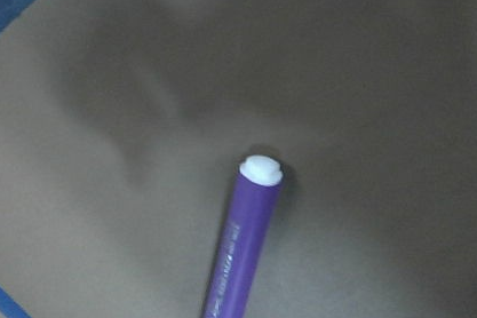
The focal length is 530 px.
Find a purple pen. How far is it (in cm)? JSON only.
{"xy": [256, 190], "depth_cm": 18.9}
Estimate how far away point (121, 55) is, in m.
0.19
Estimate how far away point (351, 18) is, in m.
0.17
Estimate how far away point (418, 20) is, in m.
0.17
